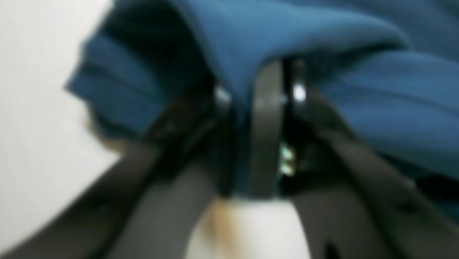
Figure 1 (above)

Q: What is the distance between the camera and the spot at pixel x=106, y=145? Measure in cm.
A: 22.2 cm
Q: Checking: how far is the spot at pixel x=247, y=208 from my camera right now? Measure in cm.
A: 22.6 cm
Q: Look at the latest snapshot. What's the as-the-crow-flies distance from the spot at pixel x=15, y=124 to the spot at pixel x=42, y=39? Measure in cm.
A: 5.3 cm
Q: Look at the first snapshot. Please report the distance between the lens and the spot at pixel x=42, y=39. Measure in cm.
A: 22.0 cm
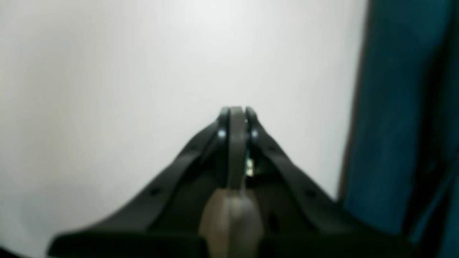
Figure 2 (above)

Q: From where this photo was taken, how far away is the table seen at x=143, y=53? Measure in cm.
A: 11.1 cm
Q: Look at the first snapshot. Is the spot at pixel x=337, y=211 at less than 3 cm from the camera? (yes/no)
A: no
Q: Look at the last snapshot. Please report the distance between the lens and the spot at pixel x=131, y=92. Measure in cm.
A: 11.5 cm
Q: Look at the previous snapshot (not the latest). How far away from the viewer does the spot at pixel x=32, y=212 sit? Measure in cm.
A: 22.2 cm
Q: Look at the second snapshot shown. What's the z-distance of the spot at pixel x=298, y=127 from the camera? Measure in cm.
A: 12.7 cm
